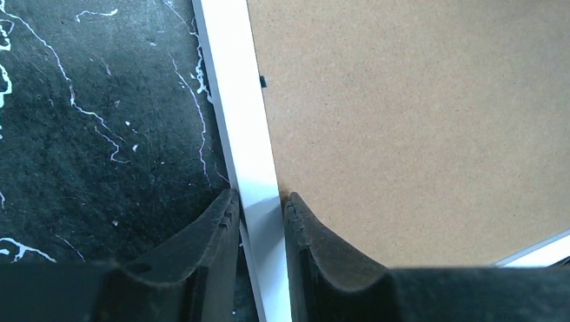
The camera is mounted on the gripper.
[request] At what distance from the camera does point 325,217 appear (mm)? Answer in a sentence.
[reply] The depth of point 325,217 is 165mm.
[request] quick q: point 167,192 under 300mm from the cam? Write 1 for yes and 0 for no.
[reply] 1
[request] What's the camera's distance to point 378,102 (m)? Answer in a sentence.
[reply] Point 378,102 has a depth from the camera of 0.162m.
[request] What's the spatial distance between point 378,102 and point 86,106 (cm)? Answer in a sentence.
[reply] The distance from point 378,102 to point 86,106 is 11.4cm.
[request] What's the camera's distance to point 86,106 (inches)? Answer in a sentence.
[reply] Point 86,106 lies at roughly 4.9in from the camera.
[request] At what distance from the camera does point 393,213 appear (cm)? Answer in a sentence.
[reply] Relative to the camera, point 393,213 sits at a depth of 18.1cm.
